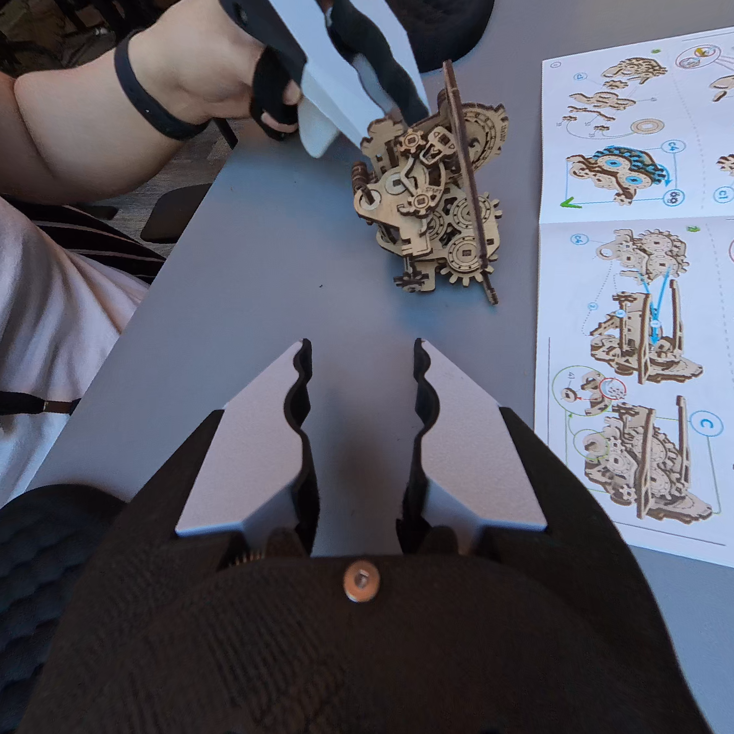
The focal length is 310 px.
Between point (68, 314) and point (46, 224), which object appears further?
point (46, 224)

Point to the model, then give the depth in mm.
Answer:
(429,198), 130 mm

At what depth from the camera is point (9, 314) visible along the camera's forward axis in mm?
209

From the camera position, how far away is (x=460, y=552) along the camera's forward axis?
0.068 m

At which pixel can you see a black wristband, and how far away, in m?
(146,99), 0.235 m

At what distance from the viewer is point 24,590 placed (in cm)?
14.6

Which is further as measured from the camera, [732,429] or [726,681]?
[732,429]

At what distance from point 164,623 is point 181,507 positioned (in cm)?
2.3

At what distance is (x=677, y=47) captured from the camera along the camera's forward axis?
195mm

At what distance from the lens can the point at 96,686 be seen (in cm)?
4.1

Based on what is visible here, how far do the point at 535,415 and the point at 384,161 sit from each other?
0.135 metres

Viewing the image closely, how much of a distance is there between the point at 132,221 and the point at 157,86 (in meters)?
1.821

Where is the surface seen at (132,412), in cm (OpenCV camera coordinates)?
(-14.8, 2.9, 19.5)

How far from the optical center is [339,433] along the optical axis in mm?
157

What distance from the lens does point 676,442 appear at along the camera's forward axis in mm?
121

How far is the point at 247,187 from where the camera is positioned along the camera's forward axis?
0.254m

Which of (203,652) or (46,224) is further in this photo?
(46,224)

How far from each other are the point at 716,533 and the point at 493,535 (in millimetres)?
112

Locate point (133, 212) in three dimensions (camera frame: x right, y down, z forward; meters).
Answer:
(-1.236, -0.817, 1.631)
